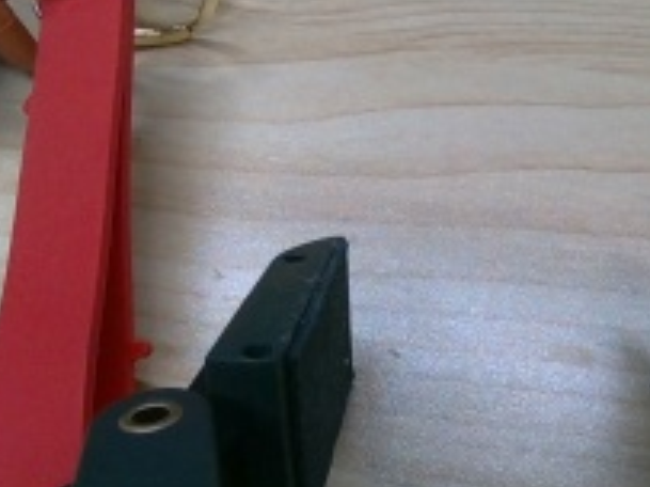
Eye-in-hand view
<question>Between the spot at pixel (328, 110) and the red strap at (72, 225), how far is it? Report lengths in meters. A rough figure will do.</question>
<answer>0.05</answer>
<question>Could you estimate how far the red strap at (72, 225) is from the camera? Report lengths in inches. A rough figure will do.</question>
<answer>4</answer>
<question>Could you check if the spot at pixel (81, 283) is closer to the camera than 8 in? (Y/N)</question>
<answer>Y</answer>
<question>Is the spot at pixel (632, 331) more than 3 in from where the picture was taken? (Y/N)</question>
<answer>Y</answer>
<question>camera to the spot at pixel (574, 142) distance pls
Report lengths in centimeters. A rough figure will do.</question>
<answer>13</answer>
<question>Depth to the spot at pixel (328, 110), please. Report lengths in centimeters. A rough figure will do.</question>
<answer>14</answer>
